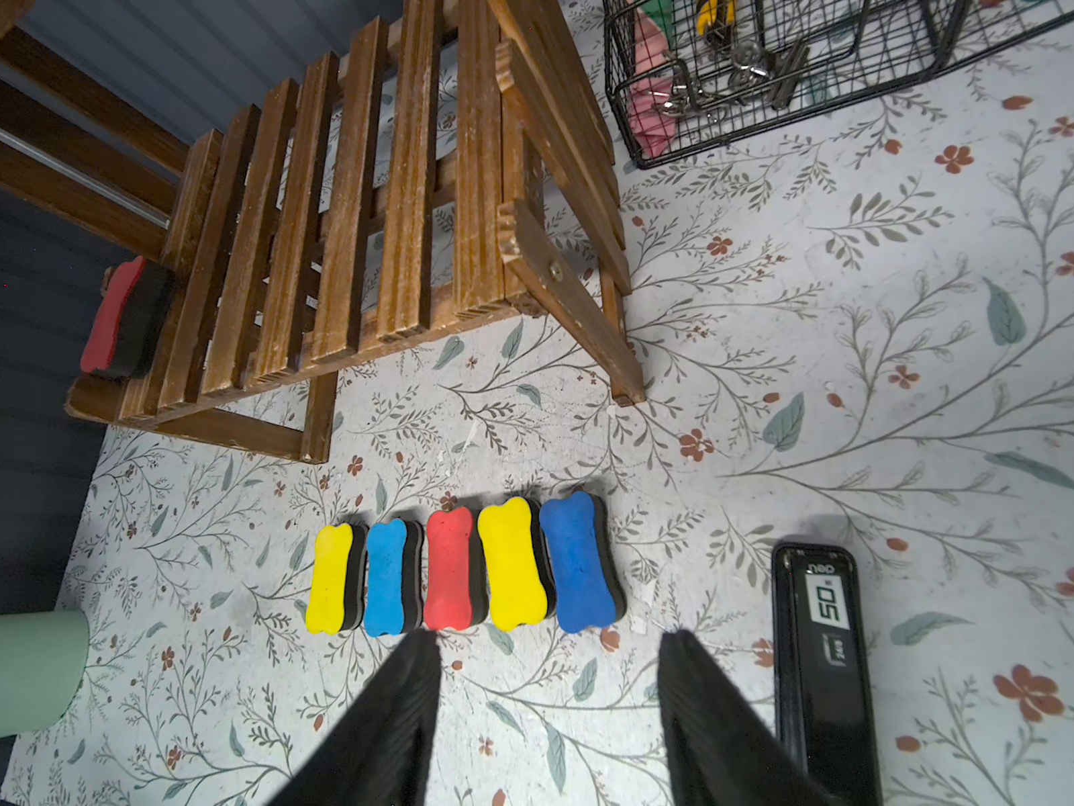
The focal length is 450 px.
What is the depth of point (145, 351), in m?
0.27
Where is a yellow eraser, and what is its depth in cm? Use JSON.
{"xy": [507, 524], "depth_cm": 29.1}
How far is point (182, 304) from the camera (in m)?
0.30
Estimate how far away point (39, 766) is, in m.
0.46
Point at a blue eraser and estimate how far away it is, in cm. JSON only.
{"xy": [588, 589], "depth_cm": 25.4}
